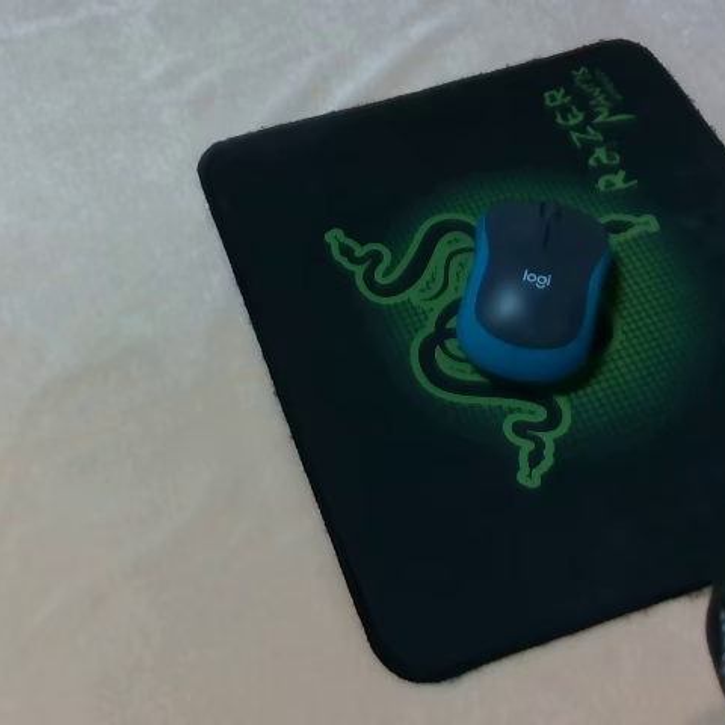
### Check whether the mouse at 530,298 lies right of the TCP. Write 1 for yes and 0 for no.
1

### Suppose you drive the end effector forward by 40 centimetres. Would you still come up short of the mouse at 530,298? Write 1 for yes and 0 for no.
0

